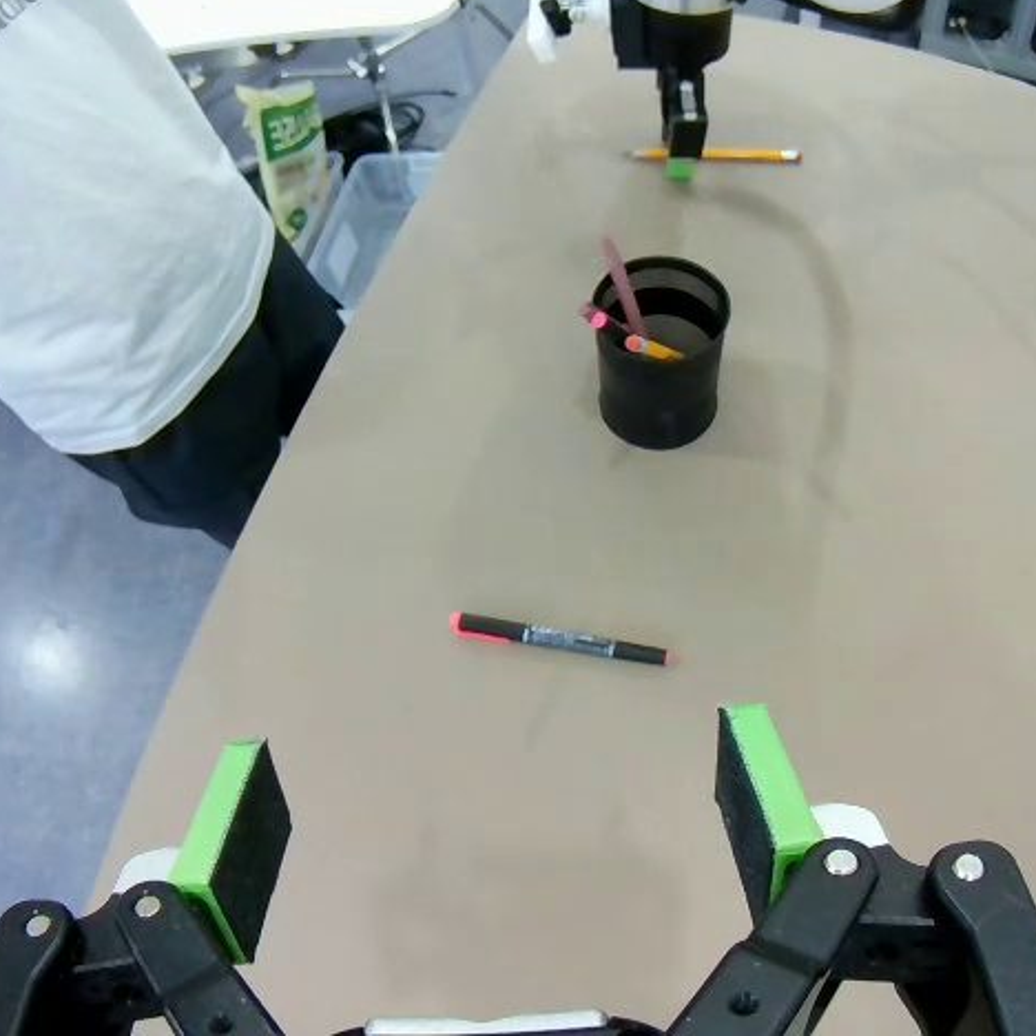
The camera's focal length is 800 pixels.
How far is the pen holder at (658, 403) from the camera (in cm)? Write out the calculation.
True size: about 12.4 cm
Edges: (646, 445), (672, 257)
Size in the image = sqrt((672 - 646)^2 + (445 - 257)^2) = 190 px
Depth = focal length * true size / size in the image = 800 * 12.4 / 190 = 52.2 cm
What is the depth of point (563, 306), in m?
0.60
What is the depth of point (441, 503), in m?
0.54
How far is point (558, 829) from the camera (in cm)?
43.6
